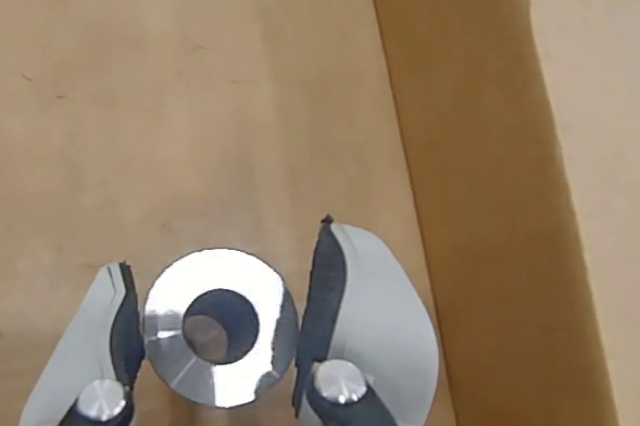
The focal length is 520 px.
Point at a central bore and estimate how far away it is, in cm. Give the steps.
Location: (218, 322)
Edges: (194, 299), (247, 352)
Size in pixels = sqrt((247 - 194)^2 + (352 - 299)^2) = 75 px
Actual size ≈ 1.7 cm
Distance = focal length * actual size / size in pixels = 520 * 1.7 / 75 = 11.8 cm
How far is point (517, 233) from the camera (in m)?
0.139
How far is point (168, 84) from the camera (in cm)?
18.5
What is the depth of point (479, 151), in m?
0.150
